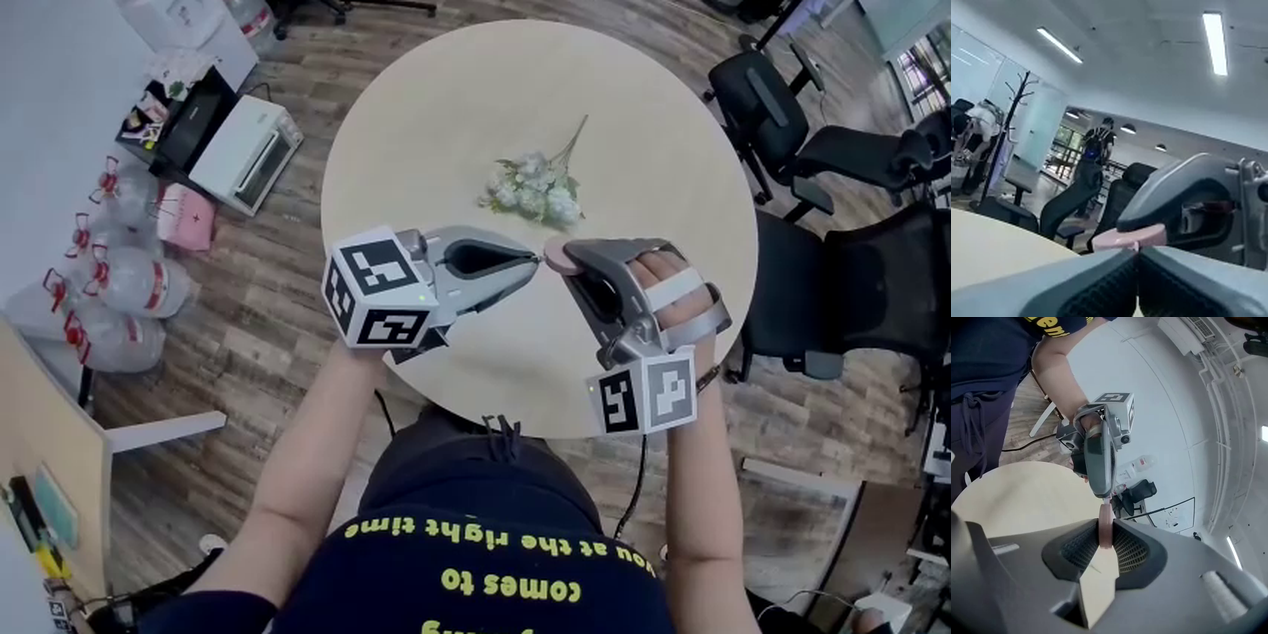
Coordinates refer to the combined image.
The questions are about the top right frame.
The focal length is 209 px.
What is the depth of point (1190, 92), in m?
4.32
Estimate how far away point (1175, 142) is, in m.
5.46
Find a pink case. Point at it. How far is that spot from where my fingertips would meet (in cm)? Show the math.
Where the fingertips would meet: at (1151, 241), depth ≈ 11.0 cm
Pink case: at (1131, 238), depth ≈ 12.5 cm
Forward = object depth − fingertip depth = 12.5 − 11.0 = 1.5 cm
Right of the fingertips ≈ -1.2 cm
Down from the fingertips ≈ 0.6 cm
Distance = √(forward² + right² + down²) = √(1.5² + (-1.2)² + 0.6²) = 2.0 cm
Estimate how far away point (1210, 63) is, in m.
4.08
